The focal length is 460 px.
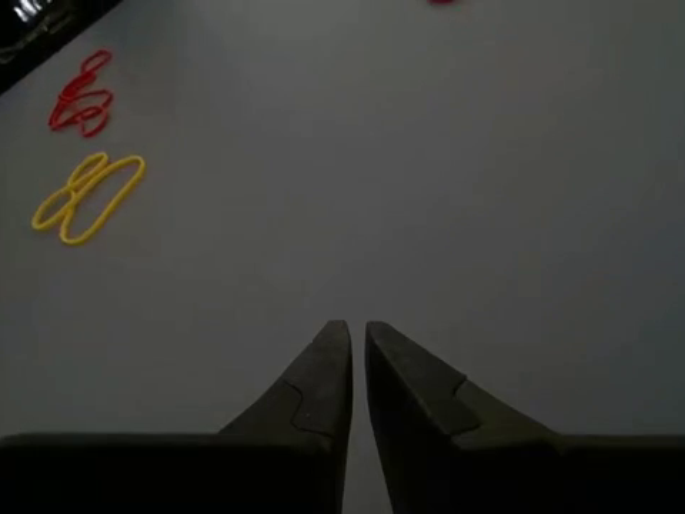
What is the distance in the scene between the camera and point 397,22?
26.3cm

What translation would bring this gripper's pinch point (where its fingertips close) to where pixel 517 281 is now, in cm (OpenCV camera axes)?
(5.0, -1.1, 3.9)

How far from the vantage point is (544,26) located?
21.4cm

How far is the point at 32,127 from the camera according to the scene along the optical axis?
0.392 metres

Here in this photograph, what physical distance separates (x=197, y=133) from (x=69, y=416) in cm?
17.0

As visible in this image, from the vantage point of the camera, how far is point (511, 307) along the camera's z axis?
5.70 inches

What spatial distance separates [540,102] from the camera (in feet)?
0.621

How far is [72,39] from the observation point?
49.5 centimetres

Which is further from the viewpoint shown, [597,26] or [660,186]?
[597,26]

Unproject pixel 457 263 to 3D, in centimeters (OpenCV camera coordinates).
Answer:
(3.9, 0.2, 16.1)

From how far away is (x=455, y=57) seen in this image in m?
0.226

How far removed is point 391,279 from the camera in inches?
6.55

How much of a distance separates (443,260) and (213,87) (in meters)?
0.216

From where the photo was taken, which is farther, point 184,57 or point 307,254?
point 184,57

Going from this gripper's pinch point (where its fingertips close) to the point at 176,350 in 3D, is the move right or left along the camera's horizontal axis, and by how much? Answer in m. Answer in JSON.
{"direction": "left", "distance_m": 0.072}

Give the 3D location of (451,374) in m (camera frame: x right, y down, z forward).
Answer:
(0.018, 0.020, 0.078)

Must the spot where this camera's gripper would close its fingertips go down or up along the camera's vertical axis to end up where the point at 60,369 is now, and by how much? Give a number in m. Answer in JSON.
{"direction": "down", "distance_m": 0.032}

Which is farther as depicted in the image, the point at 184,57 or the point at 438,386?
the point at 184,57

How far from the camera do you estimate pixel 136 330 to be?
19.9 cm

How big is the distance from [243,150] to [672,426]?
0.694ft

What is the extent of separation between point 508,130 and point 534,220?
0.046 m

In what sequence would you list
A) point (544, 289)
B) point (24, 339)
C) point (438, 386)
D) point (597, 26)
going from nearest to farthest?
point (438, 386) → point (544, 289) → point (597, 26) → point (24, 339)

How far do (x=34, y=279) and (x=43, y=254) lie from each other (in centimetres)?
1.8

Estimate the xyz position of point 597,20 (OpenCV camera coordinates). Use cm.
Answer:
(10.9, -10.1, 20.4)

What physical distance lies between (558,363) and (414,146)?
10.8cm

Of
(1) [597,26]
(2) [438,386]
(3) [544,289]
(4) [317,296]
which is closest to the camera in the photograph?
(2) [438,386]

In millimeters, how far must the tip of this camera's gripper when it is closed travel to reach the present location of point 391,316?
50
